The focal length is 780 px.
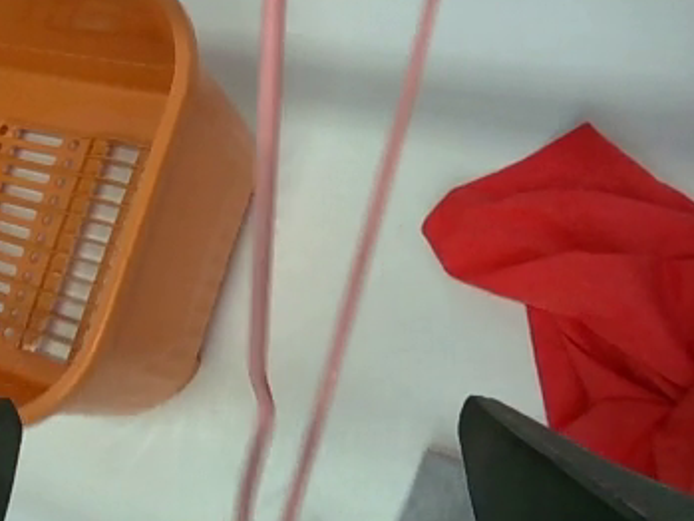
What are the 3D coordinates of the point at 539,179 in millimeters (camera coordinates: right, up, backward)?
(120, 50, -517)

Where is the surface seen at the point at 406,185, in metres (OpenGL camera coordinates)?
(0.039, 0.050, -0.545)

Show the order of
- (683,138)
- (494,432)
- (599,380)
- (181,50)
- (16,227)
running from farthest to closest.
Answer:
(16,227) → (683,138) → (599,380) → (181,50) → (494,432)

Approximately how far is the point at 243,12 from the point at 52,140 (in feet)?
0.60

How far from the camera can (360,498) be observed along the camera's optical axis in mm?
495

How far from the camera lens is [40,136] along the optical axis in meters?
0.63

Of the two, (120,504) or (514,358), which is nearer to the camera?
(514,358)

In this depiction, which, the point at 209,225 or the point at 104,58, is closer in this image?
the point at 209,225

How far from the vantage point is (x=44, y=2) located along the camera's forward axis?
1.655 ft

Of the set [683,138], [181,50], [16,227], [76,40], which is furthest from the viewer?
[16,227]

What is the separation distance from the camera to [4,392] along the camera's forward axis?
495mm

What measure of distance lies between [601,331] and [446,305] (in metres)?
0.10

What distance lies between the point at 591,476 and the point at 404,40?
1.657ft

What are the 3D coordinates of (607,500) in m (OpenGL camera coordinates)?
(0.032, -0.029, -0.097)

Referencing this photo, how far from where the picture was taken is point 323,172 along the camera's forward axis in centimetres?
56.5

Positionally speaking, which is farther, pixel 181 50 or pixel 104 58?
pixel 104 58

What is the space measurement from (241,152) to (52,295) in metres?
0.19

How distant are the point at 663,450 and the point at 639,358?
52mm

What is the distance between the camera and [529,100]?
539 millimetres

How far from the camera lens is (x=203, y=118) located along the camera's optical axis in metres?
0.45

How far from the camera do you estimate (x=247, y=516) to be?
0.50 m

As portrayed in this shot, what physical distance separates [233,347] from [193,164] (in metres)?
0.15

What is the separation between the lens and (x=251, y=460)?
1.677ft
